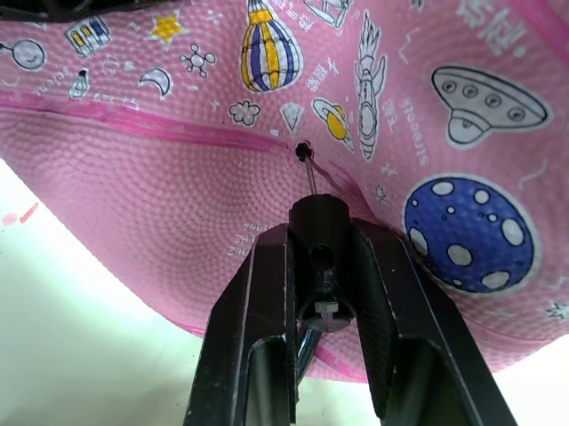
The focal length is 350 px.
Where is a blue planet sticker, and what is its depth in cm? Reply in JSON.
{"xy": [468, 234], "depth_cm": 6.5}
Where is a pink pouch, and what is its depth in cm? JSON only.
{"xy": [155, 123], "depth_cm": 8.8}
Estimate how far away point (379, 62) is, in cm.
6.7
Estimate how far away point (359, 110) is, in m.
0.08
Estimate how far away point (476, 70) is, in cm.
5.7
